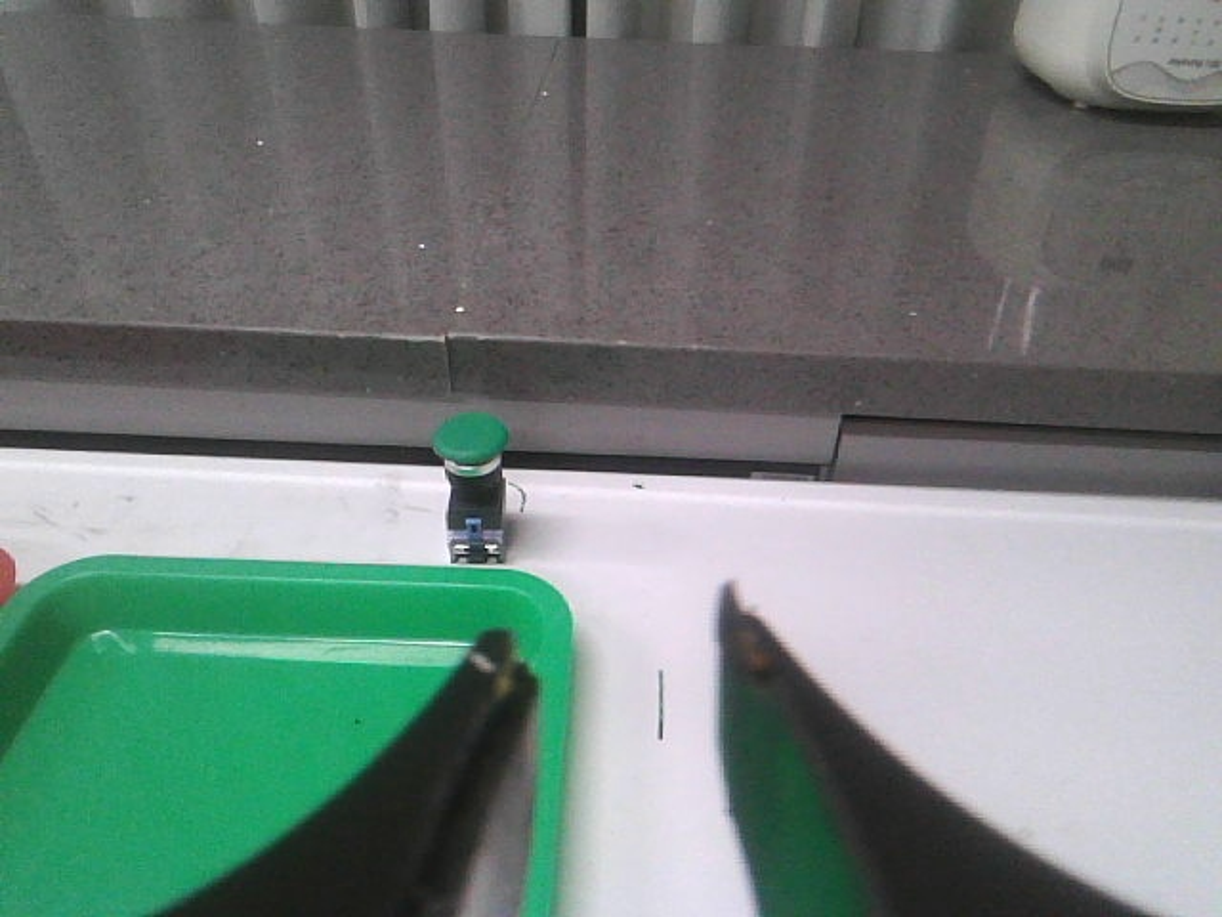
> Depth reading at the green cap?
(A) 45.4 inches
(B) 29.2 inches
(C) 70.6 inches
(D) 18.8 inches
D
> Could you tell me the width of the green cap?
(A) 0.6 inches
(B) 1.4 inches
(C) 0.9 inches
B
